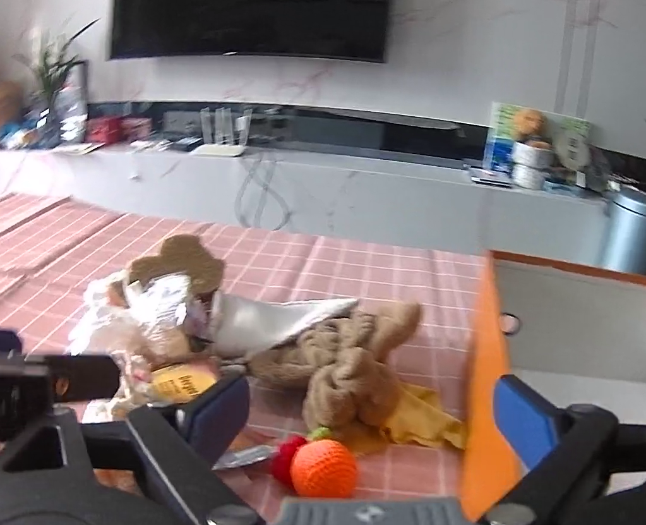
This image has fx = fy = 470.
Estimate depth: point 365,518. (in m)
0.062 m

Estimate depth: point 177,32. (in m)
1.650 m

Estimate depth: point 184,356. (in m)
0.354 m

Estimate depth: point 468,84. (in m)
1.623 m

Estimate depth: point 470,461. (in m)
0.266 m

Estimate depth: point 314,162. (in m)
1.628 m

